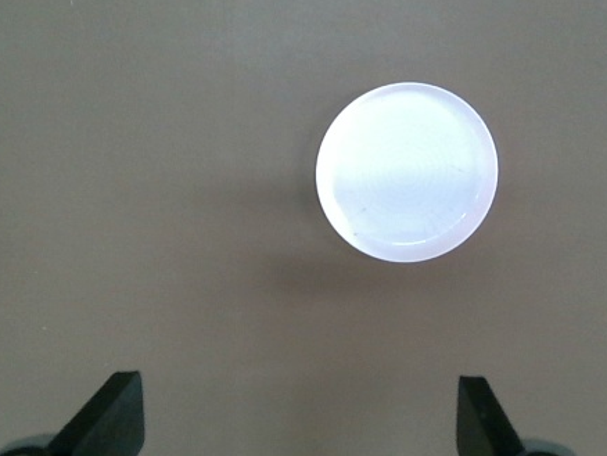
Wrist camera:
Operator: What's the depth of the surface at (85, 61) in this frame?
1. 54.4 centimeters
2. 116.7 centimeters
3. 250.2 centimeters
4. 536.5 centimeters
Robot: 1. 54.4 centimeters
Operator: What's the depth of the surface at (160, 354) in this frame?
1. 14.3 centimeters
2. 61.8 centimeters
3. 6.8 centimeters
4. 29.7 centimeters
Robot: 2. 61.8 centimeters
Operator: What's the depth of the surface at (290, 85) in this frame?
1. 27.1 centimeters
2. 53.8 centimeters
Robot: 2. 53.8 centimeters
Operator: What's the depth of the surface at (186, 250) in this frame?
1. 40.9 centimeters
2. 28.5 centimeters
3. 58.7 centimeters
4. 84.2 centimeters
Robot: 3. 58.7 centimeters
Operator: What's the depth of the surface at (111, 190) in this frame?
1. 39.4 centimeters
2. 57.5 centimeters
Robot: 2. 57.5 centimeters
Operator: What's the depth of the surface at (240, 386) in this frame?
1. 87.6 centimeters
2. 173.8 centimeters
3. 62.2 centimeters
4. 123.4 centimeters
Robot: 3. 62.2 centimeters
